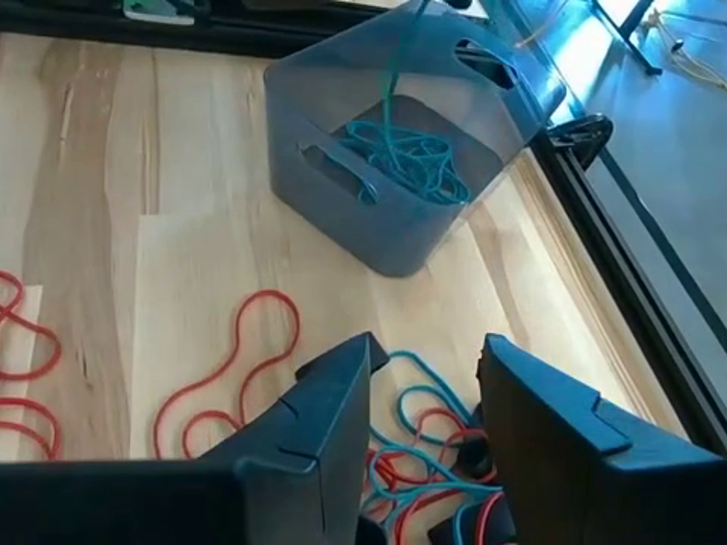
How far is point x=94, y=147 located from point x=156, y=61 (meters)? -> 0.106 meters
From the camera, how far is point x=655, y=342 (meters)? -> 0.324 meters
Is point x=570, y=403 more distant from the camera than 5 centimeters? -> Yep
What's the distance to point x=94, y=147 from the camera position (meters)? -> 0.322 meters
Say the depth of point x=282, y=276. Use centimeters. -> 29.9 centimeters
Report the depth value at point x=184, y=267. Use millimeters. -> 287 millimeters
